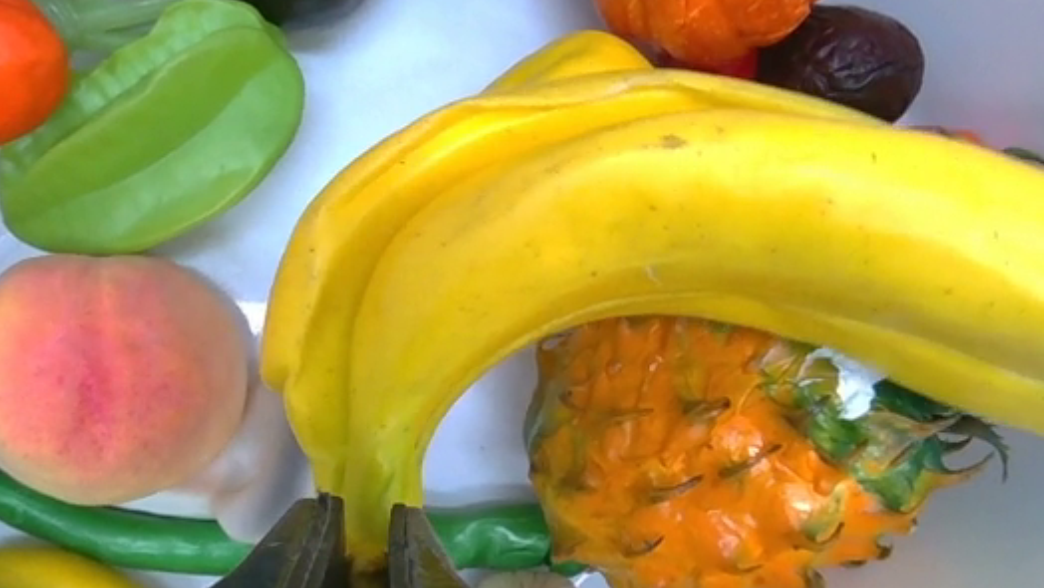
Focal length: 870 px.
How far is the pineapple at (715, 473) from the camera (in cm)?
21.0
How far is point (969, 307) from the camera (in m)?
0.129
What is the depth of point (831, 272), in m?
0.131
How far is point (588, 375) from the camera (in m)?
0.231
